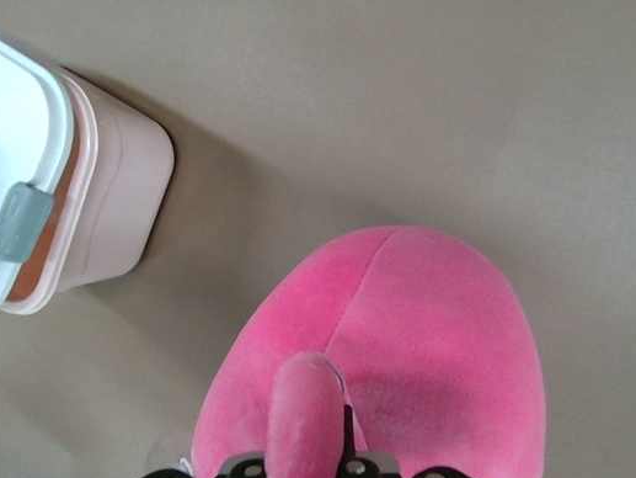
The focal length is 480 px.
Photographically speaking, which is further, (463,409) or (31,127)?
(31,127)

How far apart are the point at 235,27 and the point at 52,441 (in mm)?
617

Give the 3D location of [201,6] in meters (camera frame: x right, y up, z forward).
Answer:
(-0.127, 0.254, 0.538)

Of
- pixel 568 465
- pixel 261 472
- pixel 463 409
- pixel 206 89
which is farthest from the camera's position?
pixel 206 89

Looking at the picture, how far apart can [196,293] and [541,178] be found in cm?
39.0

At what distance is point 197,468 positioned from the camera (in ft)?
0.53

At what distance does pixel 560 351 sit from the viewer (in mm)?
395

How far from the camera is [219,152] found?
0.54 m

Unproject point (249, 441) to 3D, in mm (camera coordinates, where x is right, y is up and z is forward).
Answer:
(-23, -67, 156)

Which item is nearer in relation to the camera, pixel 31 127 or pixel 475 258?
pixel 475 258

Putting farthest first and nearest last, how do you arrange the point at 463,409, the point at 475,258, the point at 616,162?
1. the point at 616,162
2. the point at 475,258
3. the point at 463,409

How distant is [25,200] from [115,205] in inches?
3.76

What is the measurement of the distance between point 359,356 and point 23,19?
0.71 m

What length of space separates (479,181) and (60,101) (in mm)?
362

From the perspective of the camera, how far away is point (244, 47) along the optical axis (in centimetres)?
51.7

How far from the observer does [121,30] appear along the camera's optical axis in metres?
0.59

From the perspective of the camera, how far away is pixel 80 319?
2.133 ft

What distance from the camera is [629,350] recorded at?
0.37 metres

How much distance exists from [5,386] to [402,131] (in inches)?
27.36

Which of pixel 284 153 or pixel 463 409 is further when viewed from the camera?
pixel 284 153

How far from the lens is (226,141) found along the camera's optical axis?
0.53 metres

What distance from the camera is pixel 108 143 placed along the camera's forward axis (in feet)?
1.48

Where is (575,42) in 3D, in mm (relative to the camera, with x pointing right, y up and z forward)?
(211, 161, 380)
